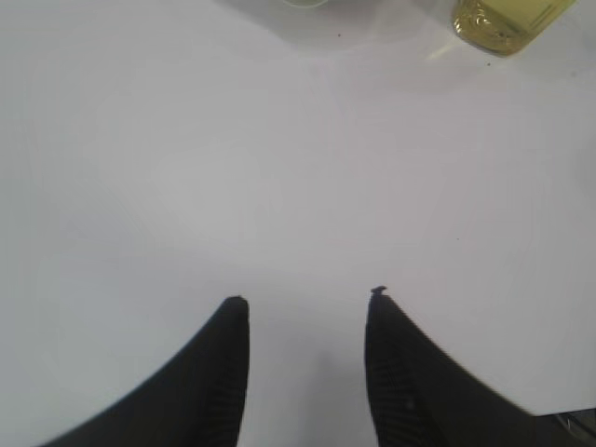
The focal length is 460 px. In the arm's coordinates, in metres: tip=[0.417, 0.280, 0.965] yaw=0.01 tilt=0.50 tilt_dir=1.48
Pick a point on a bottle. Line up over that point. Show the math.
Bottle: pixel (501, 27)
Where the gripper would land: (287, 290)
Error right in the image ~ 0.152 m
Error up in the image ~ 0.187 m
Image right, in the arm's axes = (cos(yaw), sin(yaw)) = (cos(0.01), sin(0.01)) = (1.000, 0.010)
Image up, in the arm's axes = (-sin(yaw), cos(yaw)) = (-0.010, 1.000)
Move = error right * image right + error up * image up = 0.152 * (1.000, 0.010) + 0.187 * (-0.010, 1.000) = (0.150, 0.189) m
Target = tip + move = (0.417, 0.280) + (0.150, 0.189) = (0.567, 0.469) m
Length of the move = sqrt(0.150**2 + 0.189**2) = 0.241 m
Lined up before the move (within 0.02 m)? 0.241 >= 0.02, so no
